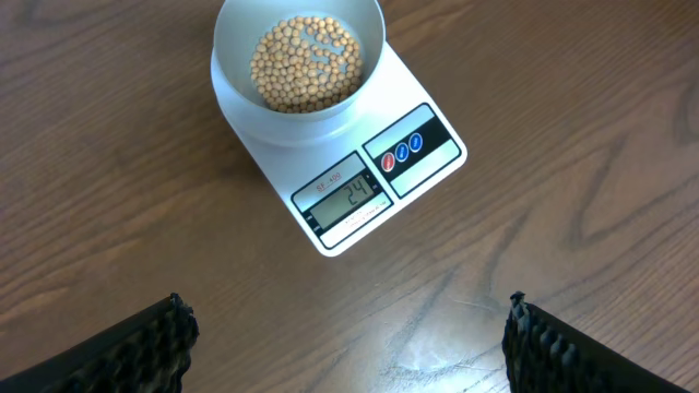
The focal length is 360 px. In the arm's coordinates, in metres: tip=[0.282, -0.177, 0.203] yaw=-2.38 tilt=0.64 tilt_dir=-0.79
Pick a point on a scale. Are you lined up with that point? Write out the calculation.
Scale: pixel (351, 158)
Spot straight below the gripper: (353, 280)
Gap right in the image ≈ -0.004 m
Gap up in the image ≈ 0.100 m
Image right, in the arm's axes = (cos(yaw), sin(yaw)) = (cos(-2.38), sin(-2.38)) = (-0.724, -0.690)
Image up, in the arm's axes = (-sin(yaw), cos(yaw)) = (0.690, -0.724)
Move = gap right × image right + gap up × image up = -0.004 × (-0.724, -0.690) + 0.100 × (0.690, -0.724) = (0.072, -0.070) m
Goal = tip + move = (0.282, -0.177) + (0.072, -0.070) = (0.354, -0.247) m
Distance to move = √(0.072² + (-0.070)²) = 0.100 m
Lined up (within 0.02 m)? 0.100 ≥ 0.02, so no
